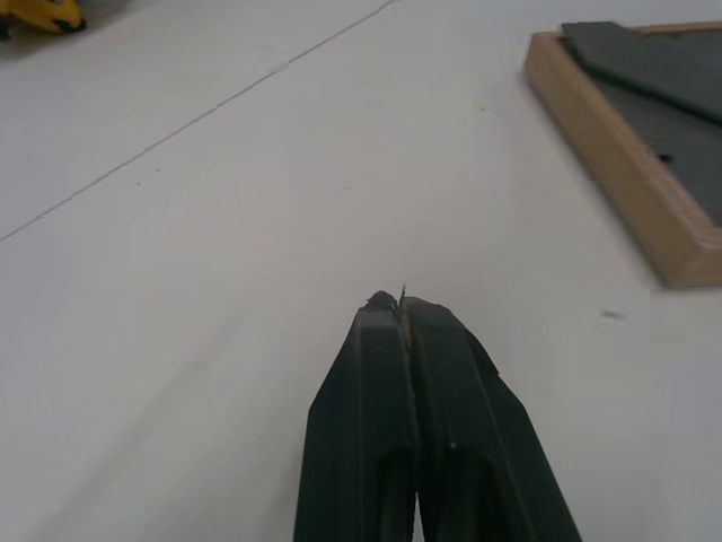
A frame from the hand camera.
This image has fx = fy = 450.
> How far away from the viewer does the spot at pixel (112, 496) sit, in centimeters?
Close to 12.0 cm.
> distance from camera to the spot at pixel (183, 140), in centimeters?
About 22.9 cm from the camera.
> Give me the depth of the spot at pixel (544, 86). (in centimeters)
Roughly 23.8 cm from the viewpoint.
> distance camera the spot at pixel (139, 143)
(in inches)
The depth is 9.0 in.
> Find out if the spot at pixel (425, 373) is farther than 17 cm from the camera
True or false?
False
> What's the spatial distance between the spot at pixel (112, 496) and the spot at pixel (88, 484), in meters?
About 0.008 m, straight-line.
